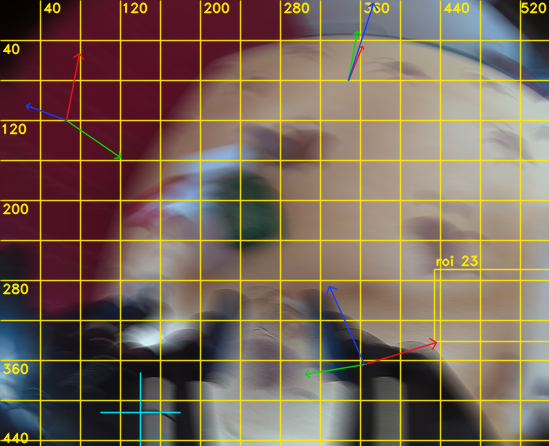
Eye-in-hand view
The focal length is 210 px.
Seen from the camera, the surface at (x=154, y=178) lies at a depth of twenty-eight centimetres.
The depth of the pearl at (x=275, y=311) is fifteen centimetres.
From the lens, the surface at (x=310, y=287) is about fifteen centimetres away.
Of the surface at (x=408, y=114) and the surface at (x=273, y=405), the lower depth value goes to the surface at (x=273, y=405).
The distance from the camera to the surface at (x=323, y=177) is seventeen centimetres.
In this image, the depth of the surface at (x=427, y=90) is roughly fifteen centimetres.
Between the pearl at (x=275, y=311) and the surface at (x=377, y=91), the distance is twenty-five centimetres.
